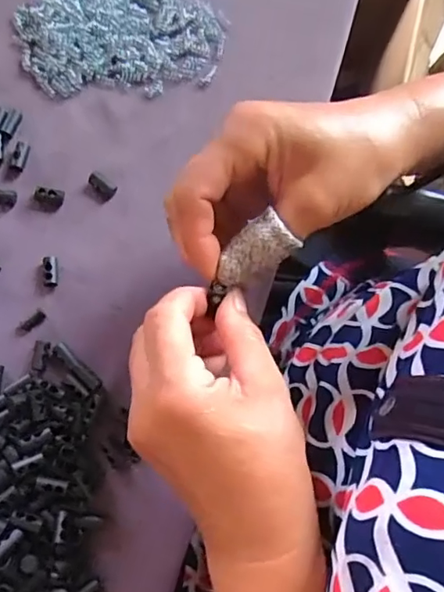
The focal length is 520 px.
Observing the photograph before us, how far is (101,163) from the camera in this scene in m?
0.345

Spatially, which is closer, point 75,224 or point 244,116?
point 244,116

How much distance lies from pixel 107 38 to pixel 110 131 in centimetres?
6.7

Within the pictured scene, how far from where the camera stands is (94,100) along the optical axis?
1.184ft

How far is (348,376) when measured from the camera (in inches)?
11.68

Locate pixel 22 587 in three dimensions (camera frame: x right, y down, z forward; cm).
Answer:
(-10.8, 15.8, 26.0)

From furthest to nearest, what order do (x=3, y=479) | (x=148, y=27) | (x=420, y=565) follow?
(x=148, y=27), (x=3, y=479), (x=420, y=565)

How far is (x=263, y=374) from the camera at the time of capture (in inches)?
9.41

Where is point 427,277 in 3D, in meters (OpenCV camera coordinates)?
(0.121, -0.010, 0.328)

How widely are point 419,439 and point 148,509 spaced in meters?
0.164

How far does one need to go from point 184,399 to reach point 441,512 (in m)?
0.100

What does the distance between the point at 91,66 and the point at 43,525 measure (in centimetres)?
29.7

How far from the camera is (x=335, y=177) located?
0.252 m

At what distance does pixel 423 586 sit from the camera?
17.3 centimetres

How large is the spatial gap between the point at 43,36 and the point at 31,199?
0.382 ft

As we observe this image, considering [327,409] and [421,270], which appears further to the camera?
[421,270]

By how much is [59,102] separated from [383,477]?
1.000 ft

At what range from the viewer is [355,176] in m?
0.254

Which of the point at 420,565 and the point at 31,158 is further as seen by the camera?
the point at 31,158

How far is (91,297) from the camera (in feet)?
1.054

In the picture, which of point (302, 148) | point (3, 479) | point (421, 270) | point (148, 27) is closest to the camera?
point (302, 148)

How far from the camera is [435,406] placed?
0.695 feet

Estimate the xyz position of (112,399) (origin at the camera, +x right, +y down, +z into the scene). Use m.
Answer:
(-0.065, 0.062, 0.302)
